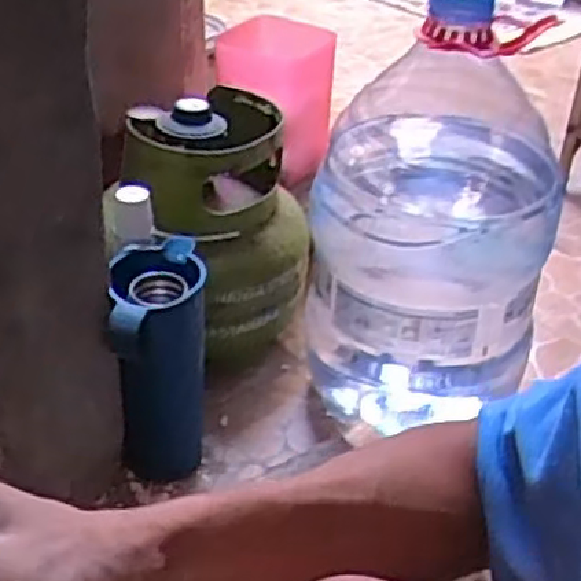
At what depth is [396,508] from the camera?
419 millimetres

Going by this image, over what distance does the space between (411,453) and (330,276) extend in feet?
1.540

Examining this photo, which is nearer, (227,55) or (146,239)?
(146,239)

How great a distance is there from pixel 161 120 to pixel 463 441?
62.2cm

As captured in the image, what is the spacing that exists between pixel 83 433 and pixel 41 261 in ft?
0.614

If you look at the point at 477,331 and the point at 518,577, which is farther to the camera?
the point at 477,331

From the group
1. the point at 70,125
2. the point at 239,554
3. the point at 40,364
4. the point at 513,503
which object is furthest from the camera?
the point at 40,364

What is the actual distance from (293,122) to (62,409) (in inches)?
21.45

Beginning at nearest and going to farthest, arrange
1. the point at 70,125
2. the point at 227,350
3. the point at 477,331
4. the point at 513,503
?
the point at 513,503 < the point at 70,125 < the point at 477,331 < the point at 227,350

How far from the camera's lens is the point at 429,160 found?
94.1 centimetres

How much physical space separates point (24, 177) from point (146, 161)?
0.251 m

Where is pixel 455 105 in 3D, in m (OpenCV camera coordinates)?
(0.167, -0.187, 0.917)

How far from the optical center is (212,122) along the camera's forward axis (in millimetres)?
982

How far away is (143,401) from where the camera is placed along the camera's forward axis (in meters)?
0.851

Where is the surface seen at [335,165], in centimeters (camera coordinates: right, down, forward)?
(4.5, -12.5, 90.7)

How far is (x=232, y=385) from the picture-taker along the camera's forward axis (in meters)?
1.042

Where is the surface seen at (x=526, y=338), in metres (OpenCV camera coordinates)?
(0.245, 0.050, 0.944)

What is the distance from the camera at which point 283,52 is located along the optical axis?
3.650 feet

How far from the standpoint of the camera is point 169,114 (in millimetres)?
973

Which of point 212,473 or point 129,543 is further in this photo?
point 212,473

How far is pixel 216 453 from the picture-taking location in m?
0.963

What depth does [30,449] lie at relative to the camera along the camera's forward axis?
0.786m

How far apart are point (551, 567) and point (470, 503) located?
59 millimetres
